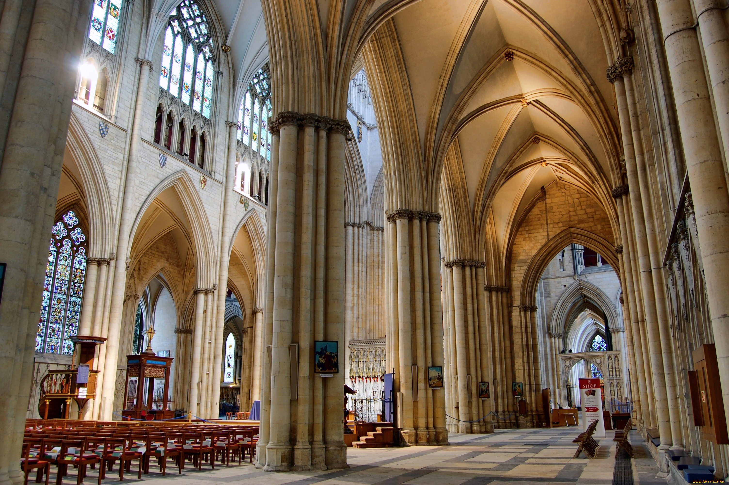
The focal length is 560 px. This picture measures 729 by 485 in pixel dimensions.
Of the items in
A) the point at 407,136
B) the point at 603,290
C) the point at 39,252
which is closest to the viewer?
the point at 39,252

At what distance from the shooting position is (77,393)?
17609 millimetres

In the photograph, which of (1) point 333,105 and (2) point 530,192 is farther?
(2) point 530,192

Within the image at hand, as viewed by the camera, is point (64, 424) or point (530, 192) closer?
point (64, 424)

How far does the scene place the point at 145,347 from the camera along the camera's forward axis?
31.9 m

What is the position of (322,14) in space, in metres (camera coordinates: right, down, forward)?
(-0.95, -5.21, 12.76)

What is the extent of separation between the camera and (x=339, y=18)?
12766mm

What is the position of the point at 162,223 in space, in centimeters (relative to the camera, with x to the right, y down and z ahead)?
(-994, -95, 2753)

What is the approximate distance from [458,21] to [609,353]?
2534 cm

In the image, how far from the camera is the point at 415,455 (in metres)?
12.4

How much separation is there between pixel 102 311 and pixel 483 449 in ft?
43.1

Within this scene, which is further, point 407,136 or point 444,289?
point 444,289

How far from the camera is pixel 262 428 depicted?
10516 millimetres

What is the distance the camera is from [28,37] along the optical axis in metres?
6.62

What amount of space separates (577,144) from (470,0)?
923 centimetres

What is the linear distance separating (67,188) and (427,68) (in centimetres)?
1567

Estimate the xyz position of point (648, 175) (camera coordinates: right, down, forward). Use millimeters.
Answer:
(5245, -1229, 10320)

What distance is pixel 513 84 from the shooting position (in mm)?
21141

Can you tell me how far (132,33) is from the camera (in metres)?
20.9

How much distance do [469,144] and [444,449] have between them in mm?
13838

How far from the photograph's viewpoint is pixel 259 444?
1034 centimetres

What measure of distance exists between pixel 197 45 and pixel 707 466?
79.4ft

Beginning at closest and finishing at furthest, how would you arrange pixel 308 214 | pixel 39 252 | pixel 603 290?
1. pixel 39 252
2. pixel 308 214
3. pixel 603 290
